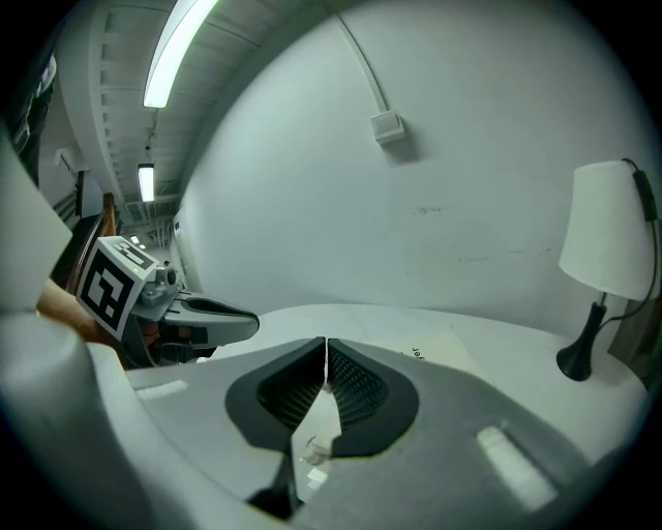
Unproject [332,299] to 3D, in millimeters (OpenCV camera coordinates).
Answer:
(12, 156, 660)

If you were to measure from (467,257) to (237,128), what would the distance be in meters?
1.38

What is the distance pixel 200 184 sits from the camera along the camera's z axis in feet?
4.21

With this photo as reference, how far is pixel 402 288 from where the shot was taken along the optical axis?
485mm

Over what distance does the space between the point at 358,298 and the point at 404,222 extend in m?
0.32

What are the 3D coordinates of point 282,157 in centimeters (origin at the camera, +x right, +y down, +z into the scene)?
(-21.2, -47.6, 61.4)

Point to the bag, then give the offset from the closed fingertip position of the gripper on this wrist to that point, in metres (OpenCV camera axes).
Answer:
(441, 358), offset (0.192, 0.106, 0.097)

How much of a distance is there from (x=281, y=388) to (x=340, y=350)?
3.9cm

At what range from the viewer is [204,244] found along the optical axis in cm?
154.1

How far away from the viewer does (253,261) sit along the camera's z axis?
93.9 cm

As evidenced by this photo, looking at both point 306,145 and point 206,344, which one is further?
point 306,145

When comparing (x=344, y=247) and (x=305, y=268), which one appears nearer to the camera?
(x=344, y=247)

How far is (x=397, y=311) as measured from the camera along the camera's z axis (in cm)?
48.3

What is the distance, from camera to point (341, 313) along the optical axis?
54.6 centimetres

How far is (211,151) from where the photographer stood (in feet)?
3.33

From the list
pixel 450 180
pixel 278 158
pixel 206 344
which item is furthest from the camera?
pixel 278 158

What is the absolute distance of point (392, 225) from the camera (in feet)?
1.50

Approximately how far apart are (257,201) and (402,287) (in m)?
0.82
